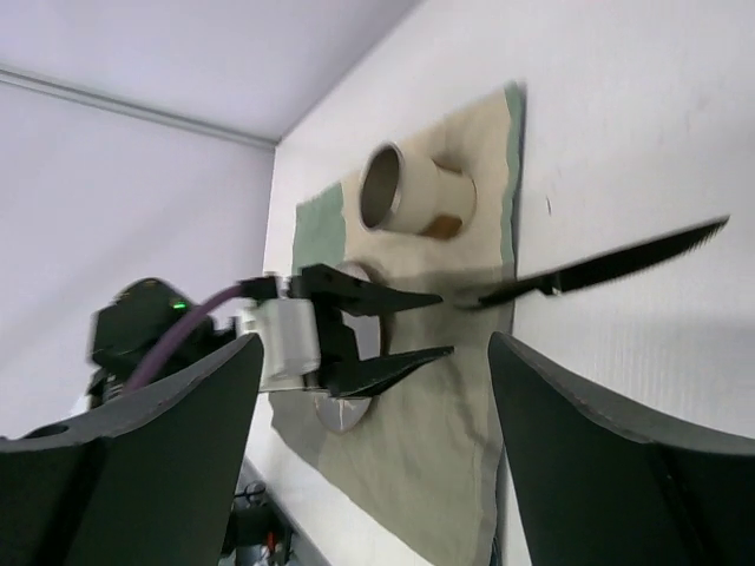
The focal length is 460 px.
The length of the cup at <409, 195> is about 4.2 in.
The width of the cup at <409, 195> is 2.6 in.
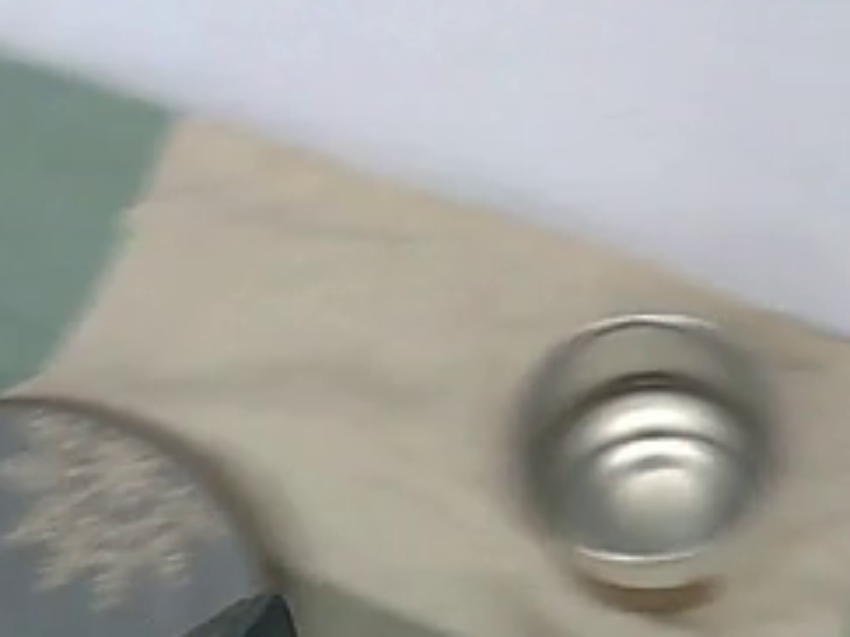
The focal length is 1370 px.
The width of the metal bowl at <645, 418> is 3.3 in.
